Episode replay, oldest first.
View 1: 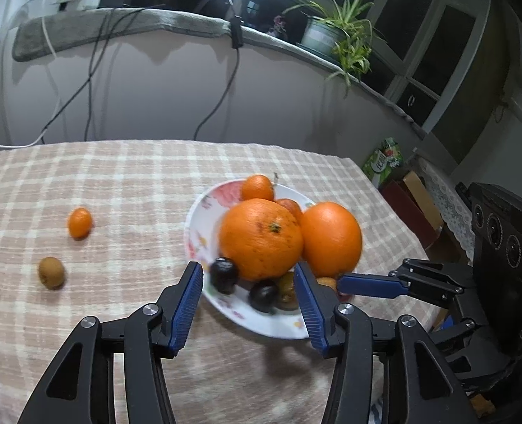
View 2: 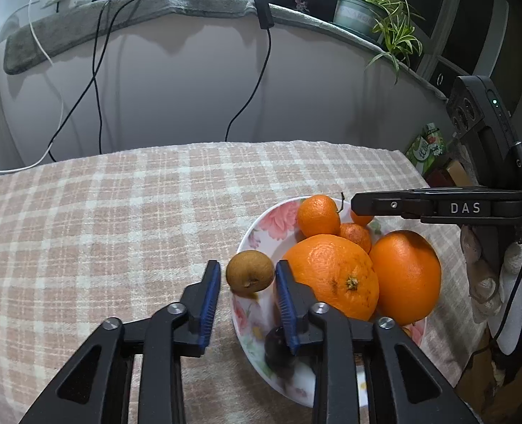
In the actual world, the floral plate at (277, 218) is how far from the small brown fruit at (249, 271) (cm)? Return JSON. {"value_cm": 7.4}
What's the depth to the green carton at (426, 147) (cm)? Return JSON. {"value_cm": 62.7}
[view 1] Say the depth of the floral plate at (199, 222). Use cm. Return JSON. {"value_cm": 19.0}
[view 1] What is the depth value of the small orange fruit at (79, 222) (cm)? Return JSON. {"value_cm": 14.8}
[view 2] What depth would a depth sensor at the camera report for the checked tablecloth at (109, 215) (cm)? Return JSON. {"value_cm": 16.8}
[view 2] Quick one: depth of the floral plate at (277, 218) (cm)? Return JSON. {"value_cm": 17.8}
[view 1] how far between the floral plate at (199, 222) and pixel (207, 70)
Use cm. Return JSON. {"value_cm": 34.5}
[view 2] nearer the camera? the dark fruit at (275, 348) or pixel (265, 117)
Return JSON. {"value": "dark fruit at (275, 348)"}
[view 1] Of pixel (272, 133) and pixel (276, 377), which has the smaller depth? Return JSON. {"value": "pixel (276, 377)"}
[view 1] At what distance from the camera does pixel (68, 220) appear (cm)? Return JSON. {"value_cm": 14.4}
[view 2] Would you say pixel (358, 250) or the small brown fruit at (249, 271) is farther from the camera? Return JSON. {"value": "pixel (358, 250)"}
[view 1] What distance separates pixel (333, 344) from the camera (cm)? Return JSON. {"value_cm": 6.6}
